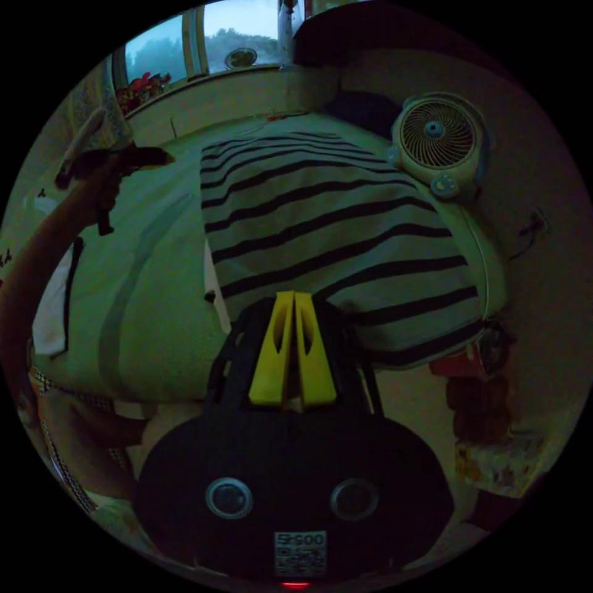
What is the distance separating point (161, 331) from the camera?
0.136 metres

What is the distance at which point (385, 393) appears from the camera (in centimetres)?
60.1
